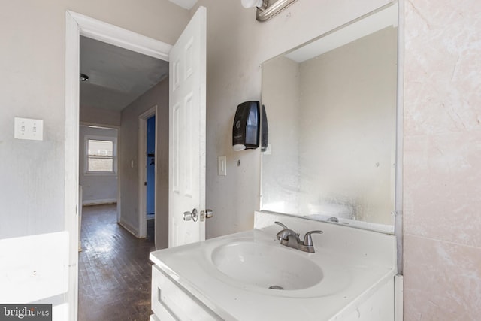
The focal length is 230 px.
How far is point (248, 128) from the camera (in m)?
1.253
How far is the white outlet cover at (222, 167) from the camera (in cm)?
157.2
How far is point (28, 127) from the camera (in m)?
1.273
